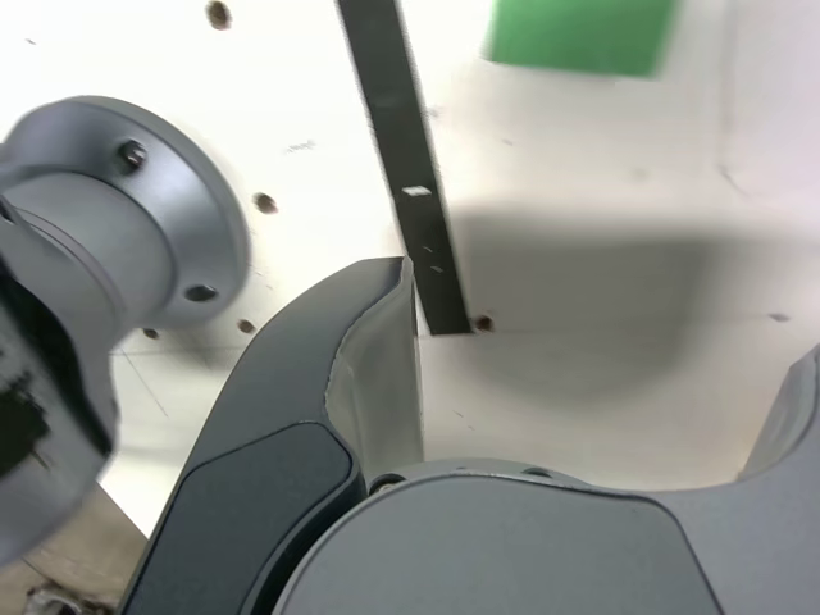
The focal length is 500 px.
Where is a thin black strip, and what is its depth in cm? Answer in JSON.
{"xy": [374, 28], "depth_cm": 15.8}
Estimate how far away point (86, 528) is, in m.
2.434
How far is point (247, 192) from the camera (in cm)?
20.1
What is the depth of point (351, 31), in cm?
15.9
